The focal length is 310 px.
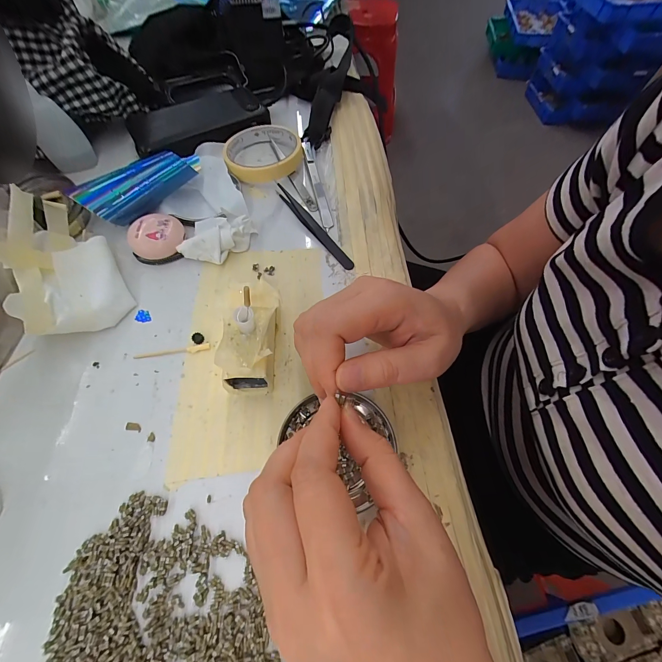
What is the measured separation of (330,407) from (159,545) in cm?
14.6

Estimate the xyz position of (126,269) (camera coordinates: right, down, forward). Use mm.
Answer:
(-188, -56, 281)

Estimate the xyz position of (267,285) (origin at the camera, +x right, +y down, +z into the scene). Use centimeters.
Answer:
(-5.0, -3.6, 23.9)

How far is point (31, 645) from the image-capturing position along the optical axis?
0.546ft

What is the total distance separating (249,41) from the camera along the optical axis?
426 mm

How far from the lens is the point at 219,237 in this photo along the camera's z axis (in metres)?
0.280

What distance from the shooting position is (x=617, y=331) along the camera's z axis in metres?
0.182

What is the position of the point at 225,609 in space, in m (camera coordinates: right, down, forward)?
(-0.060, 0.158, 0.173)

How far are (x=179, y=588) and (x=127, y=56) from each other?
0.534 metres

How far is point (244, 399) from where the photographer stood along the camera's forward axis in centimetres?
23.1

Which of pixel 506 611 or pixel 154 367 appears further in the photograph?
pixel 154 367

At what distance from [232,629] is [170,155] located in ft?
1.180

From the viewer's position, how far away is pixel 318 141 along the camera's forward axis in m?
0.370

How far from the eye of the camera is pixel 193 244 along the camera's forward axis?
276 mm

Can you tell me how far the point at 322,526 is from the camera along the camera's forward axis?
10.3 cm

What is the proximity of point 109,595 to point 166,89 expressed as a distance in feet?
1.688

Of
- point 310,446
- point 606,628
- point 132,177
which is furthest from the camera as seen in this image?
point 606,628

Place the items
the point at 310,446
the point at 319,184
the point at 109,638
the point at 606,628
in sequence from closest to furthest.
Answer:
the point at 310,446 → the point at 109,638 → the point at 319,184 → the point at 606,628

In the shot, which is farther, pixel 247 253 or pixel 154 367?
pixel 247 253

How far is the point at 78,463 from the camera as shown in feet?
0.684

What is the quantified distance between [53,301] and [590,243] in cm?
37.4

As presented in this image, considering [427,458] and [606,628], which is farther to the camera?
[606,628]

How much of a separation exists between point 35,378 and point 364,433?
0.854 feet
